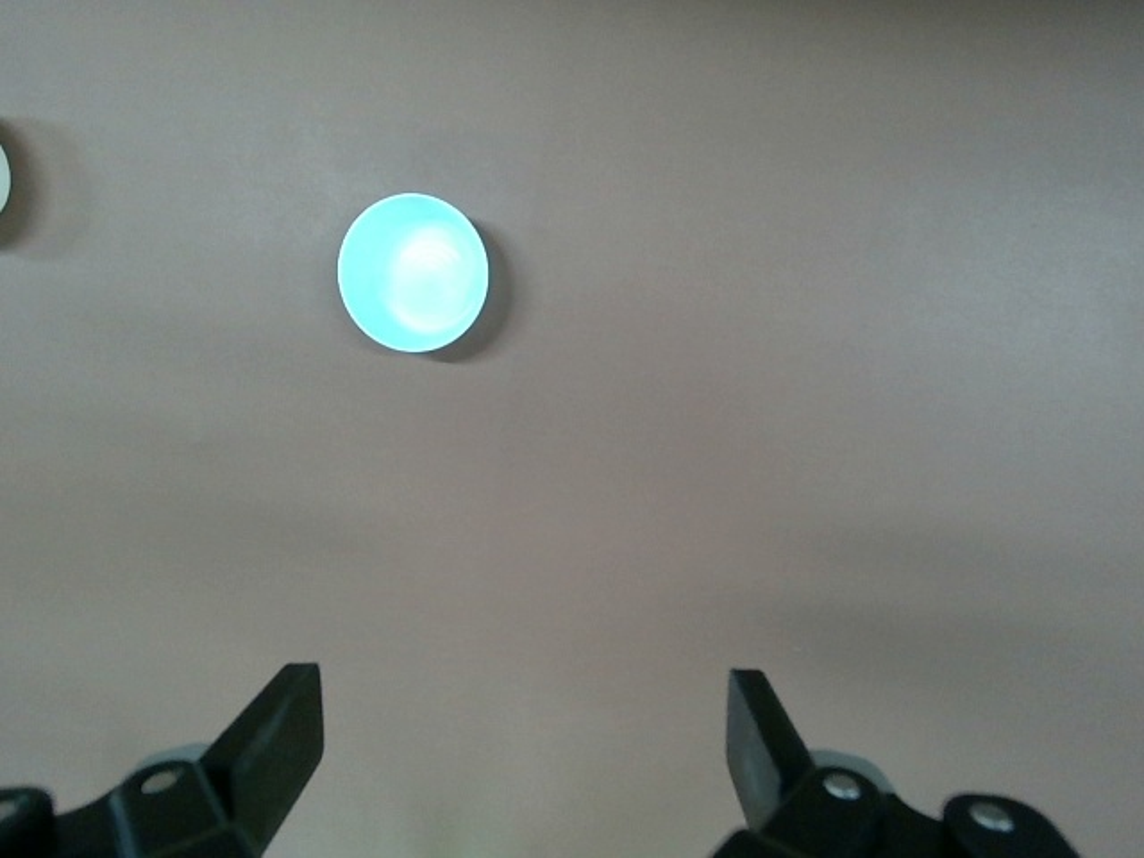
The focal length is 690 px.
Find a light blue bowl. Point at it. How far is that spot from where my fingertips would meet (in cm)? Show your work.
Where the fingertips would meet: at (531, 683), depth ≈ 16.4 cm
Light blue bowl: at (412, 260), depth ≈ 57.0 cm
Ahead = object depth − fingertip depth = 57.0 − 16.4 = 40.6 cm
Right of the fingertips ≈ -12.5 cm
Down from the fingertips ≈ -20.1 cm
Straight-line distance = √(ahead² + right² + down²) = √(40.6² + (-12.5)² + (-20.1)²) = 47.0 cm
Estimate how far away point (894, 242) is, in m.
0.54
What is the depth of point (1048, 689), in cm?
57.7
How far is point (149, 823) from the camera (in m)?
0.10
